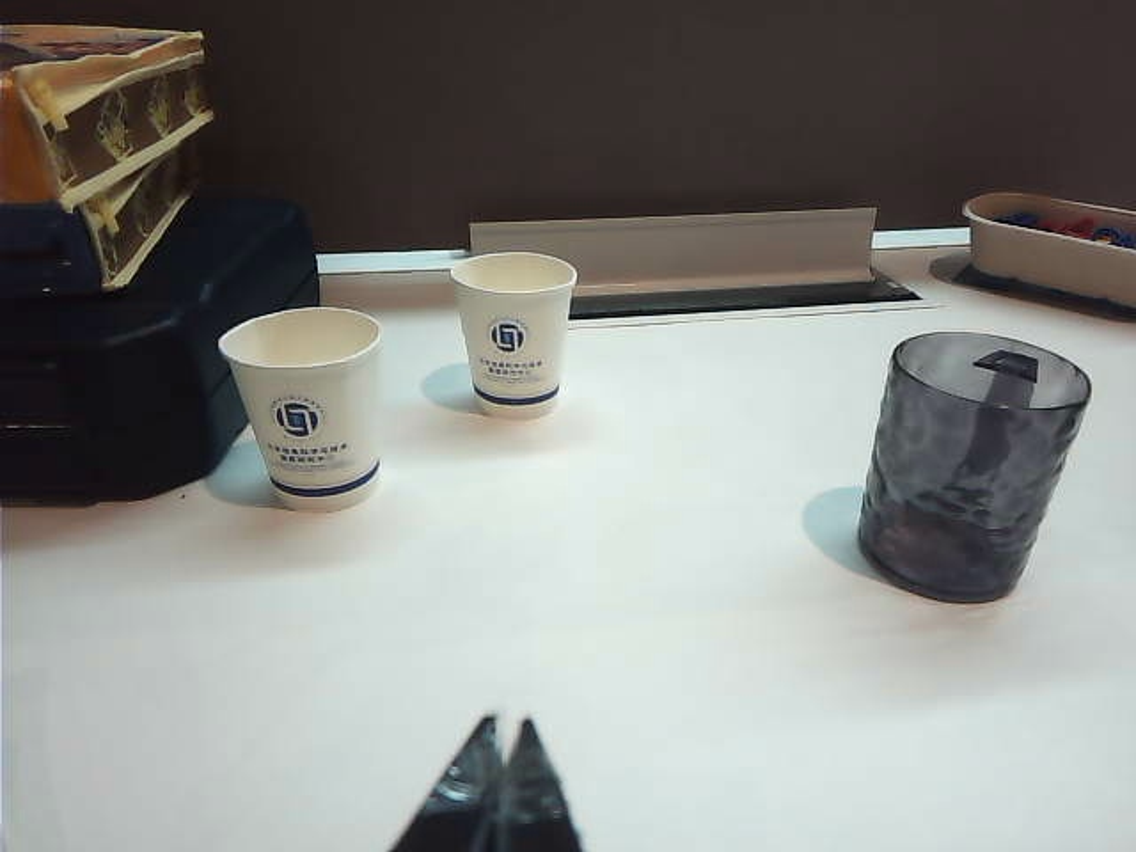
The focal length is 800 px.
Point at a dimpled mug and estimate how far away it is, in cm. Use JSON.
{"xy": [971, 467], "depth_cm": 32.6}
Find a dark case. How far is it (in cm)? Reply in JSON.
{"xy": [125, 338], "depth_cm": 38.4}
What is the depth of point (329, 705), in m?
0.30
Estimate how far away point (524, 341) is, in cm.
46.8
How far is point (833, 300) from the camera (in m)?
0.68
